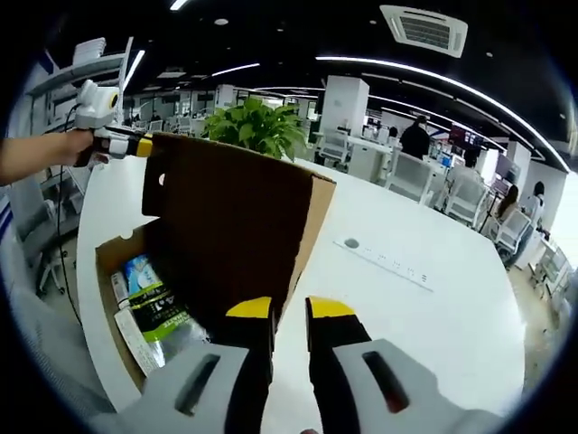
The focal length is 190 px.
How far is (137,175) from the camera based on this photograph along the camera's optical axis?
70.9cm

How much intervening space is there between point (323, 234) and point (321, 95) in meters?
6.176

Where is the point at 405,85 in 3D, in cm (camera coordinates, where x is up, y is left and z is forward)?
(360.6, -325.9, 368.0)

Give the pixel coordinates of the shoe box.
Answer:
[113, 262]

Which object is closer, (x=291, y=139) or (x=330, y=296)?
(x=330, y=296)

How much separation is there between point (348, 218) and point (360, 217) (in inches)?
1.99

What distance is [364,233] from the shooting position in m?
0.508

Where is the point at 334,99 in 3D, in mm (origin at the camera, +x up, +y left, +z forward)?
(3399, -1337, 4840)

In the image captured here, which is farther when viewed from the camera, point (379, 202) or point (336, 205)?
point (379, 202)

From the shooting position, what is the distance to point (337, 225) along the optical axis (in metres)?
0.529

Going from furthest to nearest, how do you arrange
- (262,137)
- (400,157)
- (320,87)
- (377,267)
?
(320,87), (400,157), (262,137), (377,267)

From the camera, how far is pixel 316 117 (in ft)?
17.779

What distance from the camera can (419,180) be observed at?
1.571 meters

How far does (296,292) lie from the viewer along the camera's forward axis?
319 mm

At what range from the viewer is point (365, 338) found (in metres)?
0.061

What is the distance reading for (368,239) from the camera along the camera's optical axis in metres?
0.484

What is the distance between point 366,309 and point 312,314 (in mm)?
267

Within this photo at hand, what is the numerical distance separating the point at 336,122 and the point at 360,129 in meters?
0.816
